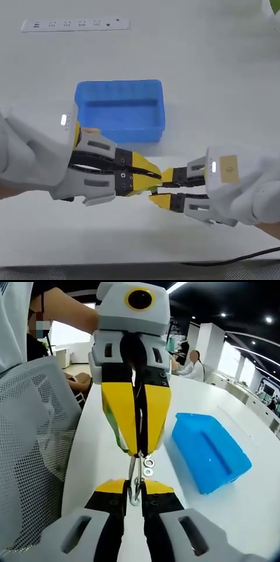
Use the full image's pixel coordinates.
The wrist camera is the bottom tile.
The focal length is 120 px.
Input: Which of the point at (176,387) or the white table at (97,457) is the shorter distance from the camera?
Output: The white table at (97,457)
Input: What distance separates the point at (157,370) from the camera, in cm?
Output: 9.8 centimeters
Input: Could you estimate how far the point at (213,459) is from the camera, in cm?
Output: 22.6 centimeters
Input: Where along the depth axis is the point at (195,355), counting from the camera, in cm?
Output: 198.4 centimeters
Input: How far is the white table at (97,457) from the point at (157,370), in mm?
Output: 160 millimeters
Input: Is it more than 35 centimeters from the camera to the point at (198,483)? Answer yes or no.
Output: No
